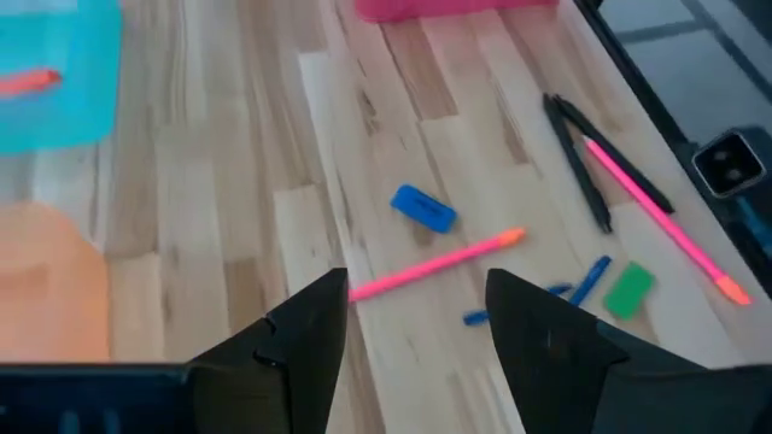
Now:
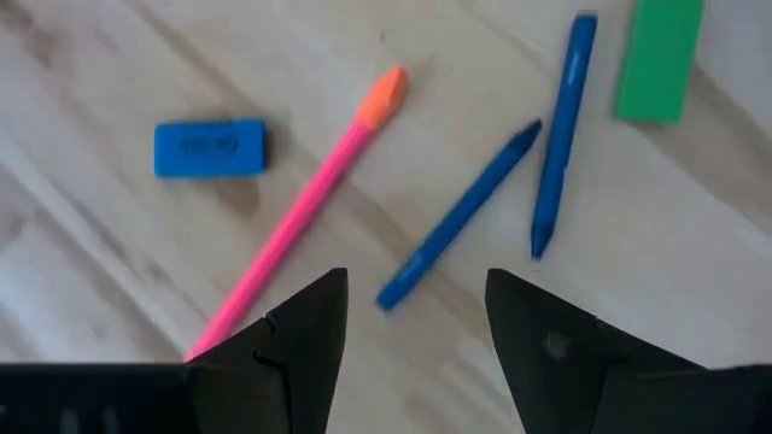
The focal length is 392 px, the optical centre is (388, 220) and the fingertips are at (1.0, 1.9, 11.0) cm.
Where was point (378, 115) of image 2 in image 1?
[506, 242]
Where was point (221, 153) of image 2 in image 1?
[429, 214]
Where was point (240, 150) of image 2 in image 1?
[439, 218]
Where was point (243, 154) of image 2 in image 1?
[439, 220]
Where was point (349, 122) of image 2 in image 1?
[489, 237]
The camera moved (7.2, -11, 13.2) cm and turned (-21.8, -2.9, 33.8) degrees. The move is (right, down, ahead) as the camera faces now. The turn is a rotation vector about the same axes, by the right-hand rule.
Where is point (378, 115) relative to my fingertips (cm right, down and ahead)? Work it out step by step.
In image 1: (506, 242)
Lens distortion: small
Without the rotation = (506, 242) rotated by (21.8, 2.9, -33.8) degrees = (484, 11)
Parallax in x = 484 - 378 = 106 px
Pixels from centre = 484 - 388 = 96 px
Depth = (focal length * move right - pixels from centre * move ahead) / parallax = (392 * 7.2 - 96 * 13.2) / 106 = (2822.4 - 1267.2) / 106 = 1555.2 / 106 = 14.7 cm
Right of the camera = (x - centre x) * depth / focal length = (378 - 388) * 14.7 / 392 = -0.4 cm
Down from the camera = (y - centre y) * depth / focal length = (115 - 220) * 14.7 / 392 = -3.9 cm
Offset = (right, down, depth) - fingertips = (-0.4, -3.9, 14.7) - (1.0, 1.9, 11.0) = (-1.4, -5.8, 3.7) cm
Between the fingers? no
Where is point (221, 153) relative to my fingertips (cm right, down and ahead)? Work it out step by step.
In image 1: (429, 214)
Lens distortion: small
Without the rotation = (429, 214) rotated by (21.8, 2.9, -33.8) degrees = (396, 34)
Parallax in x = 396 - 221 = 175 px
Pixels from centre = 396 - 388 = 8 px
Depth = (focal length * move right - pixels from centre * move ahead) / parallax = (392 * 7.2 - 8 * 13.2) / 175 = (2822.4 - 105.6) / 175 = 2716.8 / 175 = 15.5 cm
Right of the camera = (x - centre x) * depth / focal length = (221 - 388) * 15.5 / 392 = -6.6 cm
Down from the camera = (y - centre y) * depth / focal length = (153 - 220) * 15.5 / 392 = -2.6 cm
Offset = (right, down, depth) - fingertips = (-6.6, -2.6, 15.5) - (1.0, 1.9, 11.0) = (-7.6, -4.5, 4.5) cm
Between the fingers? no
